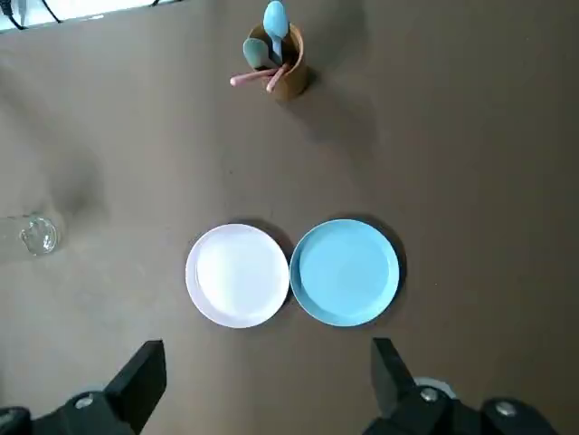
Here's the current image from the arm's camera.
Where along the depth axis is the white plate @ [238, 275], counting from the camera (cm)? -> 62.2
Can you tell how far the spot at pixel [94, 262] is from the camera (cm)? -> 65.4
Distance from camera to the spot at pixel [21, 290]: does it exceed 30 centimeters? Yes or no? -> yes
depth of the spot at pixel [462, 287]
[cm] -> 58.9
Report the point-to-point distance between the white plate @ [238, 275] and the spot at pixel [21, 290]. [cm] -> 43.5
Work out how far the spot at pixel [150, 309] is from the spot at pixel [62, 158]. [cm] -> 32.4
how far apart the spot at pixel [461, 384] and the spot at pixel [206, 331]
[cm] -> 46.0
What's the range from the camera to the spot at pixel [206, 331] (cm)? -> 64.3
